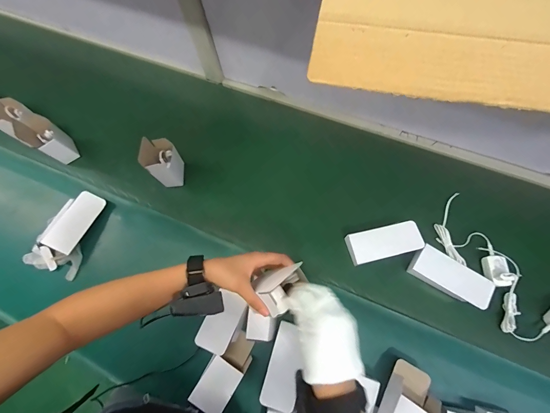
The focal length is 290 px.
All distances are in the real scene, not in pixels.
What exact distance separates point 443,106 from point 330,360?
2.062ft

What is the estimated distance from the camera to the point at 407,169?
749 millimetres

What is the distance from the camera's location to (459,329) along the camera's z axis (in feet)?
1.96

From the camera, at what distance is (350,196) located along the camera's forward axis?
0.80 metres

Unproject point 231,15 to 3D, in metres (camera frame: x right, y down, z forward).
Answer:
(-0.098, -0.424, 0.635)

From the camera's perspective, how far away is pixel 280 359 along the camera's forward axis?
0.53m

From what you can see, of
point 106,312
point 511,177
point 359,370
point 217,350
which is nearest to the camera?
point 359,370

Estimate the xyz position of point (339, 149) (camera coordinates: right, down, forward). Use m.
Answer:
(0.180, -0.158, 0.797)

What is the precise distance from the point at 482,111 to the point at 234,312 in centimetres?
69.1

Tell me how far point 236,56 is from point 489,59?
62.5cm

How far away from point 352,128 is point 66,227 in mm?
752

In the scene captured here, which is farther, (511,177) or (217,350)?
(511,177)

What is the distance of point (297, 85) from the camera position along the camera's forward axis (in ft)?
2.50

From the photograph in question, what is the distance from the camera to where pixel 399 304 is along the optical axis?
2.127ft

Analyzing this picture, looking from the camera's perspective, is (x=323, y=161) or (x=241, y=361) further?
(x=323, y=161)

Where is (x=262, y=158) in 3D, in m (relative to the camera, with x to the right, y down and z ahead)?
(-0.035, -0.133, 0.799)

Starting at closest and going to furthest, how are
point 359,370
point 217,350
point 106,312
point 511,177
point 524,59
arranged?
1. point 524,59
2. point 359,370
3. point 106,312
4. point 217,350
5. point 511,177

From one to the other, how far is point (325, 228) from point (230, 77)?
494 mm

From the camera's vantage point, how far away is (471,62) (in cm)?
24.0

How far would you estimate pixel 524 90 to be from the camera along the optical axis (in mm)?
229

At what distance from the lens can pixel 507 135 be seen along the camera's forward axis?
0.64 metres

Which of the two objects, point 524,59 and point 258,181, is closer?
point 524,59

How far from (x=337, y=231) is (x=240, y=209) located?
280 millimetres
